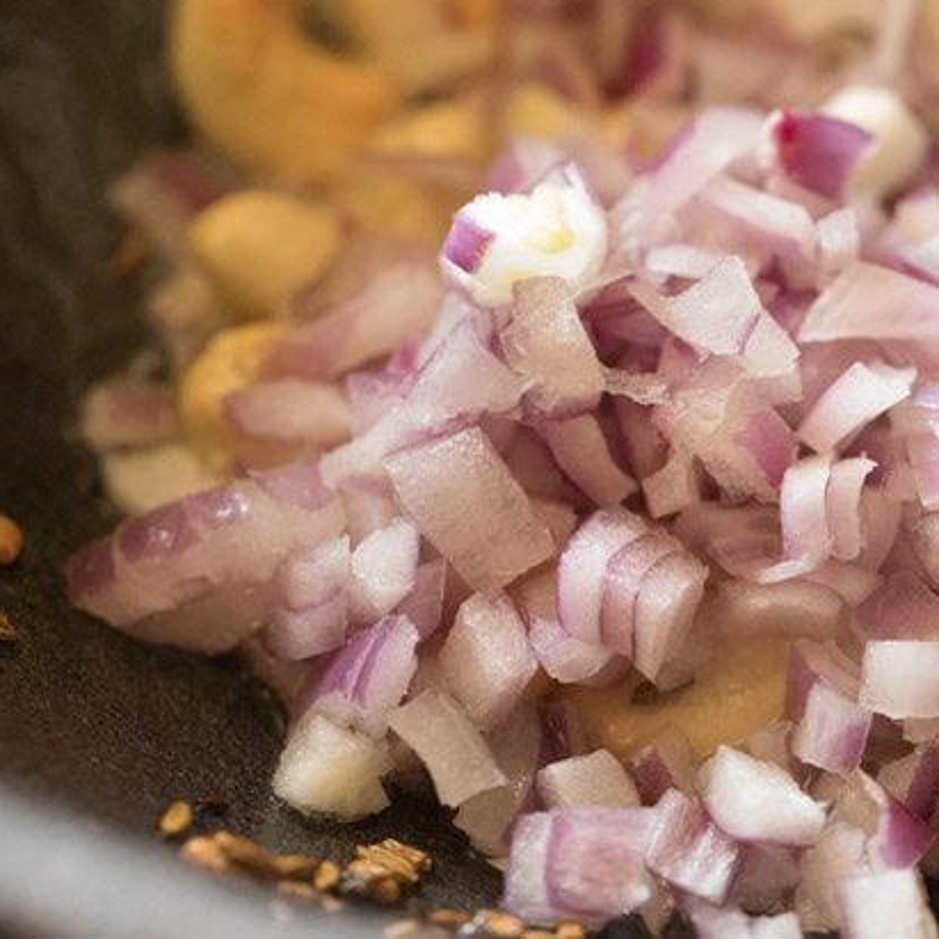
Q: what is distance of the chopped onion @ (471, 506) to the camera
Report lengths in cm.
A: roughly 20.9 cm
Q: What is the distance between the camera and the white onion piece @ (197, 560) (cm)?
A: roughly 21.6 cm
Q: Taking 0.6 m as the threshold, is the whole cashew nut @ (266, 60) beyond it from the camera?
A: no
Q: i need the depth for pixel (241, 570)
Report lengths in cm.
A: roughly 21.7 cm
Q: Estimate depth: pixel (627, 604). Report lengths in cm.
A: roughly 20.7 cm
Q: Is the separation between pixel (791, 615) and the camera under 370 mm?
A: yes
